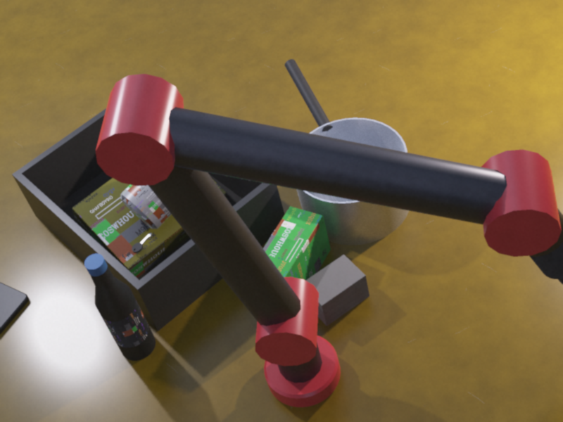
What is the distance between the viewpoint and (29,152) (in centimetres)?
198.4

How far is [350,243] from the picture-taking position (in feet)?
5.489

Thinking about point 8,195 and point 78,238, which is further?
point 8,195

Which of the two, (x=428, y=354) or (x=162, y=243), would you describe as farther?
(x=162, y=243)

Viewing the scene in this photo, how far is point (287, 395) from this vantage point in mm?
1467

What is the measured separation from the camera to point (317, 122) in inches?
68.09

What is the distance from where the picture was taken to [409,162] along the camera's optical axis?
1.135 metres

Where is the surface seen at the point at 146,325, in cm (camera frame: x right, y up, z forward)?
(-21.9, -18.7, 157.4)

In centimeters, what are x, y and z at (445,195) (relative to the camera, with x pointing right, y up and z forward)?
(19.2, 1.9, 113.3)

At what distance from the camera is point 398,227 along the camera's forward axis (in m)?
1.683

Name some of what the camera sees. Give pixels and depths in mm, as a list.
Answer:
- block [338, 288]: 1548 mm
- key [139, 245]: 1658 mm

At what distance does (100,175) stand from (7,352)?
1.344 ft

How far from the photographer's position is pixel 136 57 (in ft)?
6.980

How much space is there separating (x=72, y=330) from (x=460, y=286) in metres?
0.662

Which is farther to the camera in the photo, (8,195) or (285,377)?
(8,195)

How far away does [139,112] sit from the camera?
108.3cm

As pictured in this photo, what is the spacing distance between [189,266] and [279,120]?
1.440 feet

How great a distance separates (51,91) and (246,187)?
0.610 metres
